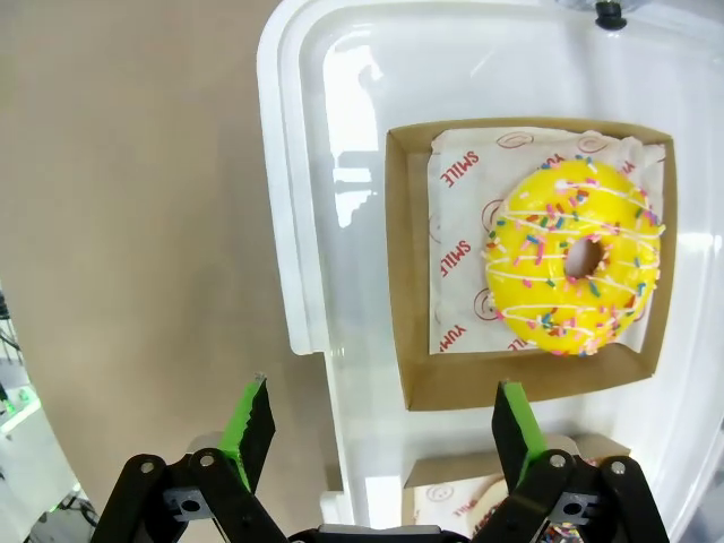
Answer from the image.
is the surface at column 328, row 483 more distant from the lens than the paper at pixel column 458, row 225 Yes
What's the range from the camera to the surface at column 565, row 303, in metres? 0.168
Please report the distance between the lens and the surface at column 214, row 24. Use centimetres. 17.6
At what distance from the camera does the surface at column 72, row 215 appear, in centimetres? 21.0
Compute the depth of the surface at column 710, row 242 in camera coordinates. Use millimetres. 187
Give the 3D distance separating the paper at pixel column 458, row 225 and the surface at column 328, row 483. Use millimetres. 186
